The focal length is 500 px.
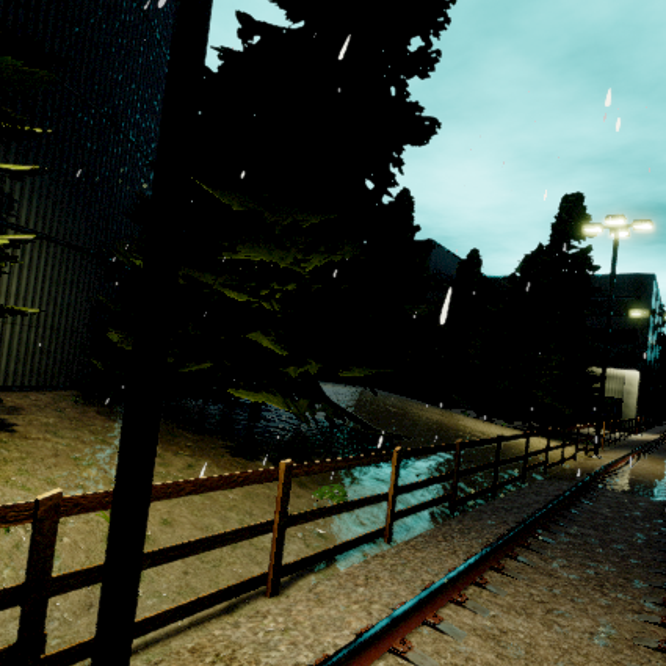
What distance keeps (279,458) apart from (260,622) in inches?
195

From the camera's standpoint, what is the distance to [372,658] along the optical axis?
13.0ft

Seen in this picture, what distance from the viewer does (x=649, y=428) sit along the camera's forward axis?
183ft

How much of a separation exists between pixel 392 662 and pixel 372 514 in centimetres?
388

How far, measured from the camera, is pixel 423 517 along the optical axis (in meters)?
8.68

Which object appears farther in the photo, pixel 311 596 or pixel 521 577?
pixel 521 577

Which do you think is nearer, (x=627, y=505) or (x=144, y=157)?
(x=627, y=505)

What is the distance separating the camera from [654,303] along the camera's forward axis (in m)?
56.9

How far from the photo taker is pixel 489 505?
10547mm

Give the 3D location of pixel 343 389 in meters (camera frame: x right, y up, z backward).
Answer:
(0.46, -2.88, -24.82)

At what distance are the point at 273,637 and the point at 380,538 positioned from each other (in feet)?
11.1

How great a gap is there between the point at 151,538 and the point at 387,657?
119 inches

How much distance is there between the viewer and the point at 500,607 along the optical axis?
5427 mm

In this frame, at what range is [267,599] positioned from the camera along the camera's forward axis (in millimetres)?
5131

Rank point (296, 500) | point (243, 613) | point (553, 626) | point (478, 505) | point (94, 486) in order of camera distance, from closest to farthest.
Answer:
point (243, 613), point (553, 626), point (94, 486), point (296, 500), point (478, 505)

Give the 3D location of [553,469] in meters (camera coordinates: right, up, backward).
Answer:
(7.27, -4.59, -17.02)

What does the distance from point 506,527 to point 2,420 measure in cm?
841

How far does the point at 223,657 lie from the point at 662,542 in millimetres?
8345

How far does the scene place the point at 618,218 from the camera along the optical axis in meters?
21.4

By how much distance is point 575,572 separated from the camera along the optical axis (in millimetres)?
6855

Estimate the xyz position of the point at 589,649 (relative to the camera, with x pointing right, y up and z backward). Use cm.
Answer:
(239, -299, -478)

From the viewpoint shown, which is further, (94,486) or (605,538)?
(605,538)

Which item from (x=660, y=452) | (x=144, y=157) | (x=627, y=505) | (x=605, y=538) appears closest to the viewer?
(x=605, y=538)
